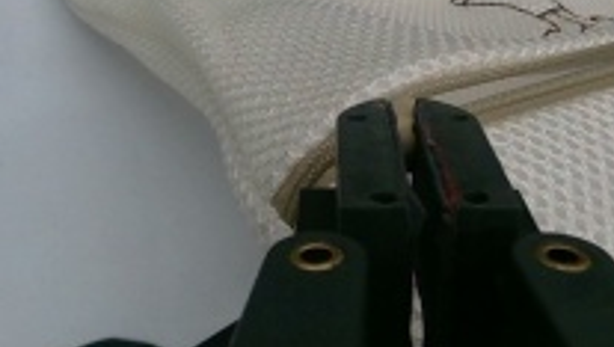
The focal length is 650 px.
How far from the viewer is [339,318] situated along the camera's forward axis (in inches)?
2.51

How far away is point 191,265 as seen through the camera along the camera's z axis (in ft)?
0.732

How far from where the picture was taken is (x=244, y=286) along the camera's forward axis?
22.0 centimetres

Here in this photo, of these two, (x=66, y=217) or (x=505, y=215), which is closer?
(x=505, y=215)

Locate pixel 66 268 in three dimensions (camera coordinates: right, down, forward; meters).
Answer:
(-0.079, 0.031, 0.219)

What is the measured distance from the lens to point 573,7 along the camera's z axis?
0.313m

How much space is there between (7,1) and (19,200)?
0.117m

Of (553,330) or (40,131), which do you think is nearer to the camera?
(553,330)

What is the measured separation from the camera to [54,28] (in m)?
0.290

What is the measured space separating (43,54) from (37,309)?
12.0cm

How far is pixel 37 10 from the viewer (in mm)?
296

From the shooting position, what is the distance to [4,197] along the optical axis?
23.4 centimetres

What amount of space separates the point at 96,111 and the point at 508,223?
0.709 ft

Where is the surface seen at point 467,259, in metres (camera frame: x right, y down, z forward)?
(0.020, 0.010, 0.079)

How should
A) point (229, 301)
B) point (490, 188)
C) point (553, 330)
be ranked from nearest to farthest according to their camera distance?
point (553, 330) → point (490, 188) → point (229, 301)

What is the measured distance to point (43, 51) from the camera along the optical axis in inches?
11.01
